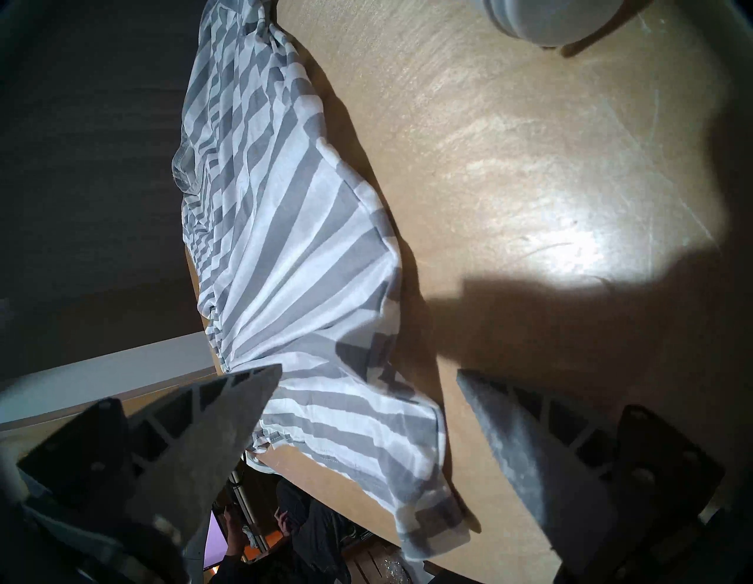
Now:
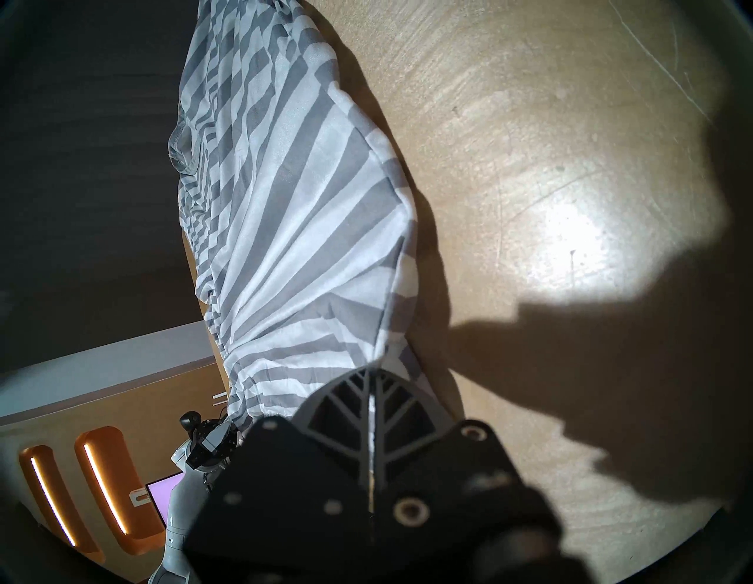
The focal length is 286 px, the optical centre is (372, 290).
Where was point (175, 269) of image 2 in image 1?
[178, 281]
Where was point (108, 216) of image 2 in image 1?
[111, 226]
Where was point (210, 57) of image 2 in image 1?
[211, 84]
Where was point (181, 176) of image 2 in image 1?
[185, 195]
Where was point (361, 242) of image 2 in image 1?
[352, 284]
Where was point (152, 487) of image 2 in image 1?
hidden
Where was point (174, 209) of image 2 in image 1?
[178, 224]
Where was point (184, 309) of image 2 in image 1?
[186, 321]
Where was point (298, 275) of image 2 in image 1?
[296, 306]
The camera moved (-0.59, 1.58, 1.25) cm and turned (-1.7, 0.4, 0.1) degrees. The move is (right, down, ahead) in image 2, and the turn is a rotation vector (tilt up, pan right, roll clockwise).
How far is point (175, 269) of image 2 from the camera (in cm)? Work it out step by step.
Match in image 1: (178, 281)
Lens distortion: too large to triangulate
Depth by eye: about 213.9 cm
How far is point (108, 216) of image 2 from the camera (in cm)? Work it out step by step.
Match in image 1: (111, 226)
Lens distortion: too large to triangulate
Depth by eye: about 125.9 cm
